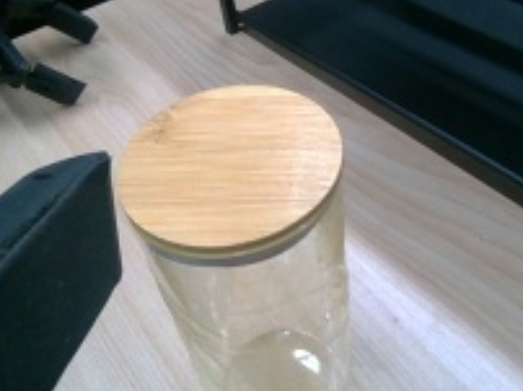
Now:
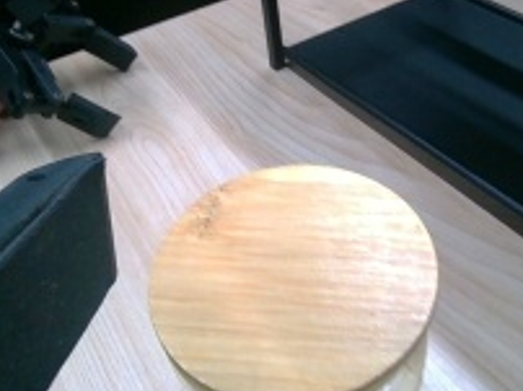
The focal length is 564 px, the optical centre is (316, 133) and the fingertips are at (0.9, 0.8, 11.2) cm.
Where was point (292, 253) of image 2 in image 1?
[230, 148]
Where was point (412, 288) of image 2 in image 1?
[322, 164]
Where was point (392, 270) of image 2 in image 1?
[307, 153]
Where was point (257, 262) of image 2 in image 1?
[202, 156]
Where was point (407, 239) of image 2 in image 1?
[320, 132]
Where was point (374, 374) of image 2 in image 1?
[288, 221]
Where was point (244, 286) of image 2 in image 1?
[192, 173]
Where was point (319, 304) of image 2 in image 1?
[251, 180]
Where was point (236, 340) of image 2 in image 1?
[186, 209]
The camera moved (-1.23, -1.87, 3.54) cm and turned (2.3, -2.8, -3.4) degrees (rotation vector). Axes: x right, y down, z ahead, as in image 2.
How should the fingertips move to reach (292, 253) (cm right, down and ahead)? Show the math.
Match in image 1: (230, 148)
Lens distortion: small
Corrected for the turn = (230, 148) rotated by (-2.3, 2.8, 3.4) degrees = (256, 166)
Shift in y = 166 - 253 = -87 px
Pixels from centre = 166 - 133 = 33 px
Depth = (focal length * move down - pixels from centre * move ahead) / shift = (564 * (-1.87) - 33 * 3.54) / (-87) = (-1054.68 - 116.82) / (-87) = -1171.5 / (-87) = 13.5 cm
Right of the camera = (x - centre x) * depth / focal length = (292 - 316) * 13.5 / 564 = -0.6 cm
Down from the camera = (y - centre y) * depth / focal length = (253 - 133) * 13.5 / 564 = 2.9 cm
Offset = (right, down, depth) - fingertips = (-0.6, 2.9, 13.5) - (0.9, 0.8, 11.2) = (-1.5, 2.1, 2.3) cm
Between the fingers? no
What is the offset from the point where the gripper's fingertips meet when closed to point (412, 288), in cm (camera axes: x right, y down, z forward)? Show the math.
Match in image 1: (322, 164)
Lens distortion: small
Corrected for the turn = (322, 164) rotated by (-2.3, 2.8, 3.4) degrees = (347, 188)
Shift in y = 188 - 288 = -100 px
Pixels from centre = 188 - 133 = 55 px
Depth = (focal length * move down - pixels from centre * move ahead) / shift = (564 * (-1.87) - 55 * 3.54) / (-100) = (-1054.68 - 194.7) / (-100) = -1249.38 / (-100) = 12.5 cm
Right of the camera = (x - centre x) * depth / focal length = (412 - 316) * 12.5 / 564 = 2.1 cm
Down from the camera = (y - centre y) * depth / focal length = (288 - 133) * 12.5 / 564 = 3.4 cm
Offset = (right, down, depth) - fingertips = (2.1, 3.4, 12.5) - (0.9, 0.8, 11.2) = (1.2, 2.6, 1.3) cm
Between the fingers? no
